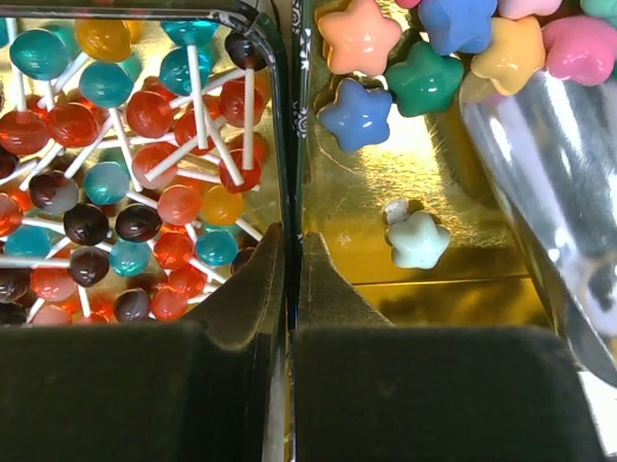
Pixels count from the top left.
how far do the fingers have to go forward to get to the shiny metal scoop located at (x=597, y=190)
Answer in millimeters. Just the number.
8
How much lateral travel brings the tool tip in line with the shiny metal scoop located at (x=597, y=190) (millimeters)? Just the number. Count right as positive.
+91
